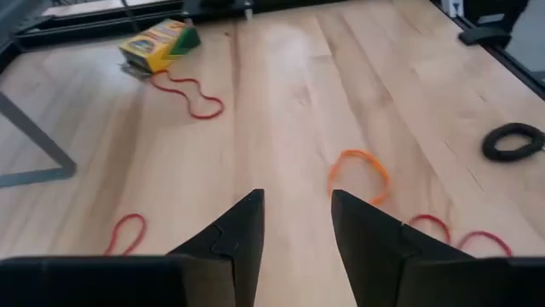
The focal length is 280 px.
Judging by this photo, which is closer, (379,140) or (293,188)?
(293,188)

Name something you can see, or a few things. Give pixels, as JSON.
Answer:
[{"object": "orange rubber band", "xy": [359, 173]}]

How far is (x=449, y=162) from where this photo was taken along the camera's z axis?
0.843ft

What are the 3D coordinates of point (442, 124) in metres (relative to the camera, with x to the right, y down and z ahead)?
(0.176, -0.033, 0.287)

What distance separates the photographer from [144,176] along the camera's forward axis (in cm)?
28.2

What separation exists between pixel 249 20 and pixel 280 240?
39.3 cm

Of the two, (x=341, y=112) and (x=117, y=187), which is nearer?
(x=117, y=187)

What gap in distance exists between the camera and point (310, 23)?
44.9 cm

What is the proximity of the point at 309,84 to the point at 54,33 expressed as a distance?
1.549 ft

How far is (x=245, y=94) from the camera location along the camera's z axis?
350 mm

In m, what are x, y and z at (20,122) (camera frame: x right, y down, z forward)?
(-0.219, -0.029, 0.236)

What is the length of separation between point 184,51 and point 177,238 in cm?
30.3

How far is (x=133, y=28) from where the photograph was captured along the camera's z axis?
0.484 metres

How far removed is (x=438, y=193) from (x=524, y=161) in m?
0.089

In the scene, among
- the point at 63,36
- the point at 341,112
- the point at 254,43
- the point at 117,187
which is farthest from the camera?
the point at 63,36

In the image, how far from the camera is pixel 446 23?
41.0cm

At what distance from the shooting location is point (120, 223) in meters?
0.250

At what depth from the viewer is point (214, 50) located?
42.4cm
